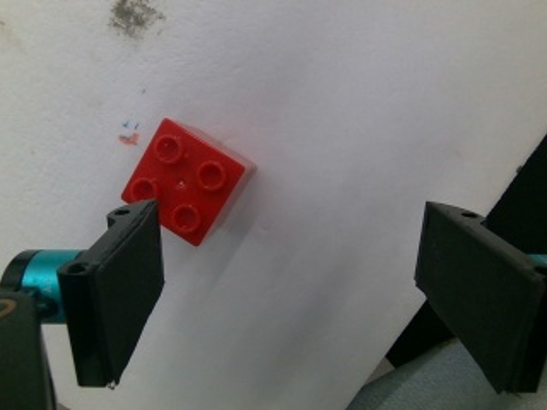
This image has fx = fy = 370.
<question>Would the spot at pixel column 257, row 373 be more than 0.1 m from the camera in this shot? Return JSON.</question>
<answer>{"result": true}</answer>
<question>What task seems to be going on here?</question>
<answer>Picking up a toy brick</answer>
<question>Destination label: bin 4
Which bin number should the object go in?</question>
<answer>The object should go in bin 4.</answer>
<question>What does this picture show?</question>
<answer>A red toy brick lies on a marked white surface between the open black jaws of a gripper.</answer>
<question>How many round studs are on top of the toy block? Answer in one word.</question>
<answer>Four</answer>
